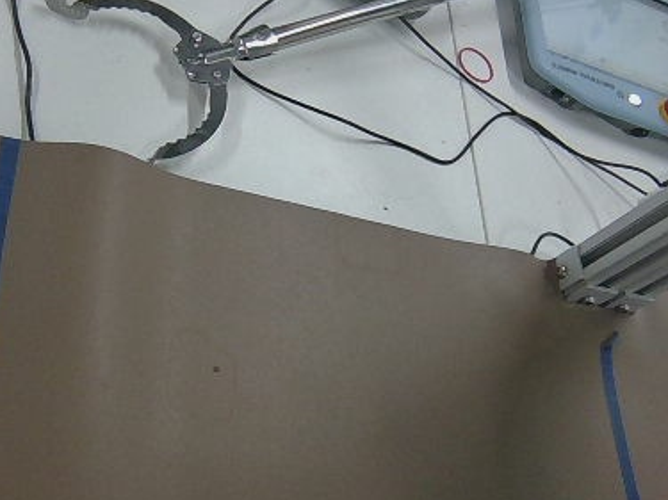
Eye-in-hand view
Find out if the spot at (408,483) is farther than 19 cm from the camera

Yes

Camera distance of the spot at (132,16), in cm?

It's about 66.2 cm away.

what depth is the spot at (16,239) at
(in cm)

Approximately 41.1 cm.

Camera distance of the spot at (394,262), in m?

Approximately 0.525 m.

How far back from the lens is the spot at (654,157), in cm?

91.2 cm, roughly.

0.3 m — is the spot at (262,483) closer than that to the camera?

No

